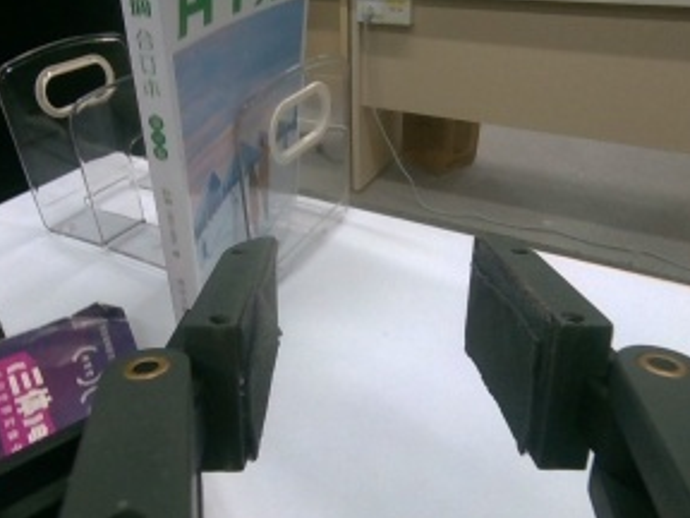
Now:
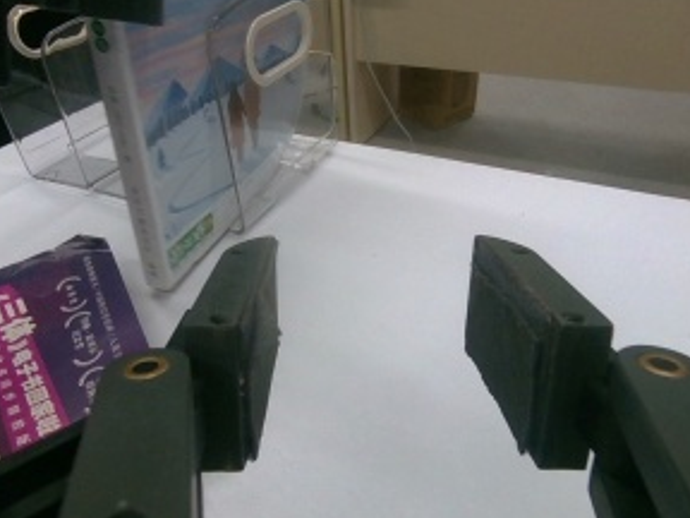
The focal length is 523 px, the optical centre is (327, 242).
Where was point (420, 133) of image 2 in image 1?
[422, 177]
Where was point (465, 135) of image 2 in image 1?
[466, 181]
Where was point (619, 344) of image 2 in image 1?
hidden
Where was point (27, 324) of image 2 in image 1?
[43, 397]
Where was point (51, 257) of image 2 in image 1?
[68, 325]
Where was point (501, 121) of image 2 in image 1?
[502, 168]
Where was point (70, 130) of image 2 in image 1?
[88, 182]
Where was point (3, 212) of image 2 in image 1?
[18, 266]
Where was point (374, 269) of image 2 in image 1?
[386, 348]
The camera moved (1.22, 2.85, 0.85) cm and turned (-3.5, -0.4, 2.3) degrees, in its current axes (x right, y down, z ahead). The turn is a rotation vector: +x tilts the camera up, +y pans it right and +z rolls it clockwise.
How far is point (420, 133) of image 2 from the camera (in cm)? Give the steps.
In image 1: (422, 177)
Lens distortion: small
With the camera's turn undone = (422, 177) rotated by (3.5, 0.4, -2.3) degrees = (423, 140)
Parallax in y = 140 - 133 = 7 px, too small to triangulate
Depth by eye ≈ 198.8 cm
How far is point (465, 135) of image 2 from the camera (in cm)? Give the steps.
In image 1: (466, 181)
Lens distortion: small
With the camera's turn undone = (466, 181) rotated by (3.5, 0.4, -2.3) degrees = (468, 143)
Parallax in y = 143 - 135 = 8 px, too small to triangulate
Depth by eye ≈ 194.2 cm
